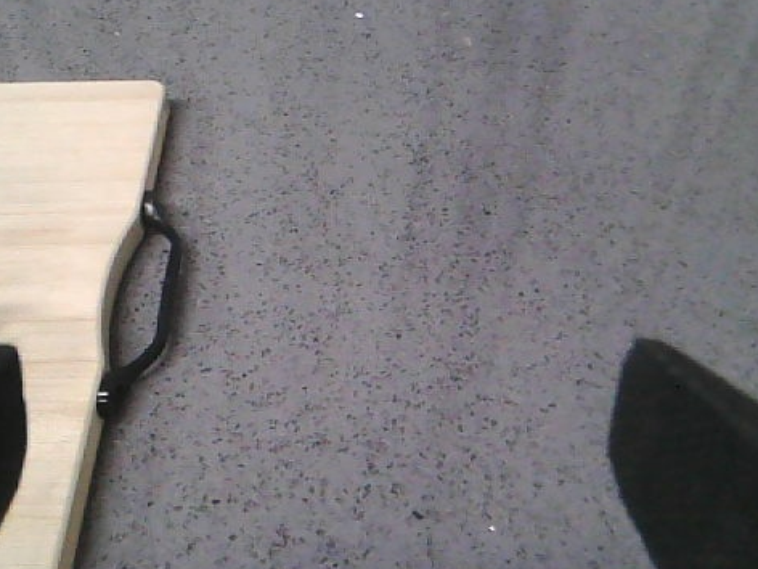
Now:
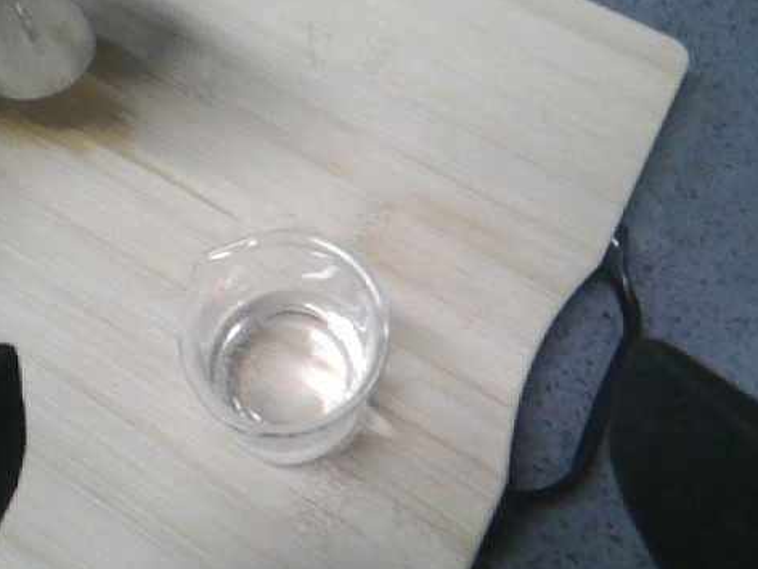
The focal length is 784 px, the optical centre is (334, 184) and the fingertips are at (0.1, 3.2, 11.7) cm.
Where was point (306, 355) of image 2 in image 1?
out of view
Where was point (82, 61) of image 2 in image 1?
out of view
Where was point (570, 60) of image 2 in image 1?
[84, 116]
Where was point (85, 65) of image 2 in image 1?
out of view
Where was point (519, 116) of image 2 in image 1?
[56, 159]
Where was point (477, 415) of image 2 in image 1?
[72, 334]
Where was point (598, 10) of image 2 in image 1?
[95, 84]
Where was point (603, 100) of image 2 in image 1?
[112, 128]
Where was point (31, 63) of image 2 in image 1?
out of view
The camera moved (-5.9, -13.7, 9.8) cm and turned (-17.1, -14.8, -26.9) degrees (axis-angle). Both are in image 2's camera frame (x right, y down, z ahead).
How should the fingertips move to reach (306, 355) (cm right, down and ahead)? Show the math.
Same point in image 1: out of view, so can't triangulate
Depth by eye ≈ 23.8 cm
Right of the camera = (x − centre x) × depth ÷ focal length = (306 − 334) × 23.8 ÷ 784 = -0.8 cm
Down from the camera = (y − centre y) × depth ÷ focal length = (355 − 184) × 23.8 ÷ 784 = 5.2 cm
Offset = (right, down, depth) − fingertips = (-0.8, 5.2, 23.8) − (0.1, 3.2, 11.7) = (-0.9, 2.0, 12.1) cm
Between the fingers? no
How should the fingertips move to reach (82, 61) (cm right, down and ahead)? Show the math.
Same point in image 1: out of view, so can't triangulate
Depth by eye ≈ 25.6 cm
Right of the camera = (x − centre x) × depth ÷ focal length = (82 − 334) × 25.6 ÷ 784 = -8.2 cm
Down from the camera = (y − centre y) × depth ÷ focal length = (61 − 184) × 25.6 ÷ 784 = -4.0 cm
Offset = (right, down, depth) − fingertips = (-8.2, -4.0, 25.6) − (0.1, 3.2, 11.7) = (-8.3, -7.2, 13.9) cm
Between the fingers? no
